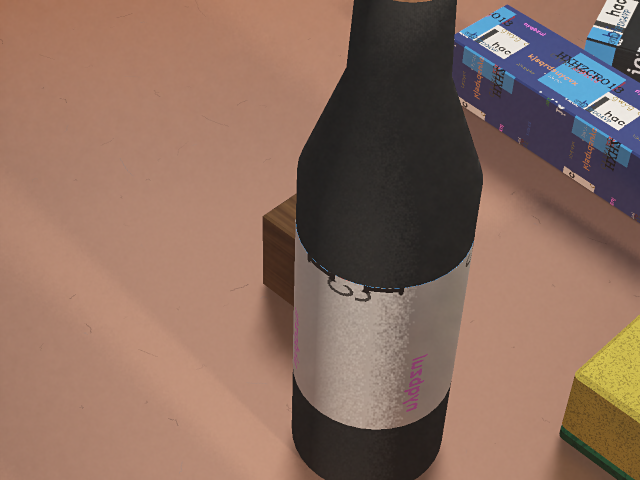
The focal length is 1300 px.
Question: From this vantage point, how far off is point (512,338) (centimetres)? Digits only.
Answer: 55.1

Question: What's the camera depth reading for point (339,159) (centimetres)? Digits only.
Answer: 39.3

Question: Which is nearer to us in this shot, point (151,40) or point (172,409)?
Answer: point (172,409)

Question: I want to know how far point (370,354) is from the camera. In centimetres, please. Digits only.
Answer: 43.7

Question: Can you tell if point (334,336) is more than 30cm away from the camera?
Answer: yes

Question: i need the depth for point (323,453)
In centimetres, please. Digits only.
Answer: 48.7

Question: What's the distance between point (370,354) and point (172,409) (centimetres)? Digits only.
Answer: 11.6

